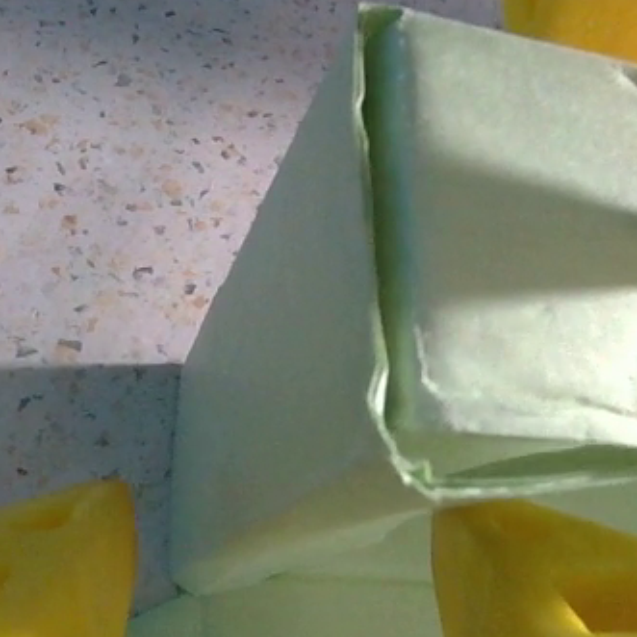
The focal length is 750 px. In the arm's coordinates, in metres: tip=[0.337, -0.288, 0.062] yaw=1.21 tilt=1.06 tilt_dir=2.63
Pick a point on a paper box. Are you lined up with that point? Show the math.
Paper box: at (462, 310)
Where the gripper would land if lowered vertically: (283, 526)
Error right in the picture ≈ 0.000 m
Error up in the picture ≈ 0.004 m
Picture right, in the arm's axes = (cos(yaw), sin(yaw)) = (cos(1.21), sin(1.21)) = (0.353, 0.936)
Picture up, in the arm's axes = (-sin(yaw), cos(yaw)) = (-0.936, 0.353)
Move = error right × picture right + error up × picture up = 0.000 × (0.353, 0.936) + 0.004 × (-0.936, 0.353) = (-0.004, 0.001) m
Goal = tip + move = (0.337, -0.288) + (-0.004, 0.001) = (0.333, -0.287) m
Length of the move = √((-0.004)² + 0.001²) = 0.004 m
Lined up (within 0.02 m)? 0.004 < 0.02, so yes
